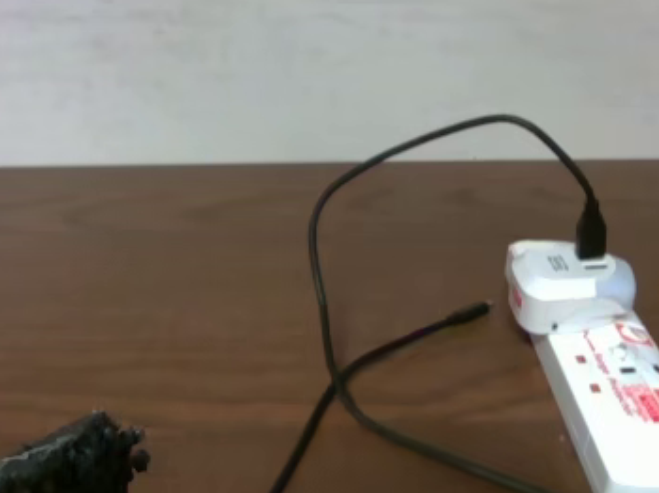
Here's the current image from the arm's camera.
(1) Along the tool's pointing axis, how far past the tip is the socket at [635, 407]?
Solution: roughly 16.7 centimetres
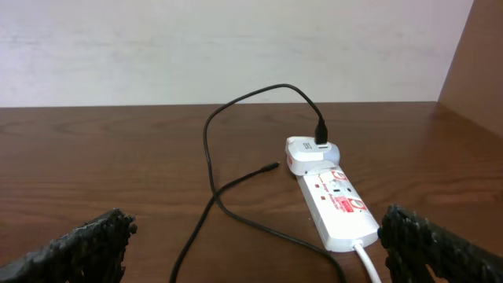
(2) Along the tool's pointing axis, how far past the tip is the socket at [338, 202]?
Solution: roughly 17.3 centimetres
